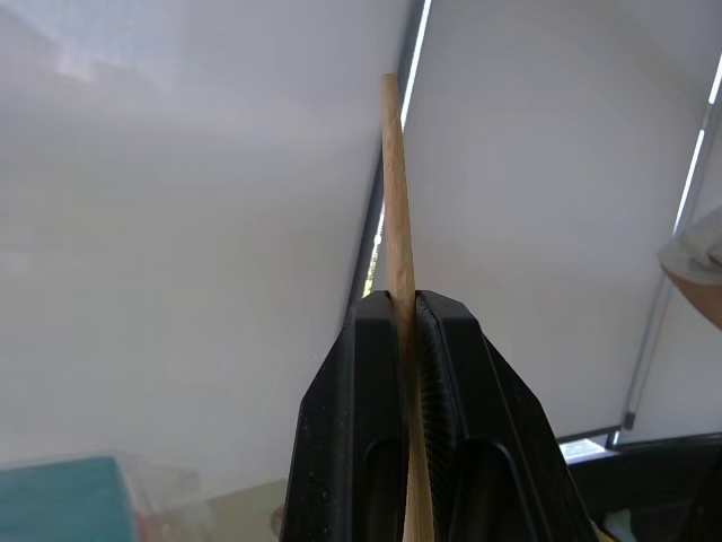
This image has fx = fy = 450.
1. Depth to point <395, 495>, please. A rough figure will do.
6 cm
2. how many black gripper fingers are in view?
There are two black gripper fingers.
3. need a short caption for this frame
Wooden stick held in black gripper
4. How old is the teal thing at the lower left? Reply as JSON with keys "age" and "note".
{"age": null, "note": "can't tell age from a photo"}
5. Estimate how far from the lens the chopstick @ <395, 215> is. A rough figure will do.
11 cm
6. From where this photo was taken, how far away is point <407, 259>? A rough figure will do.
10 cm
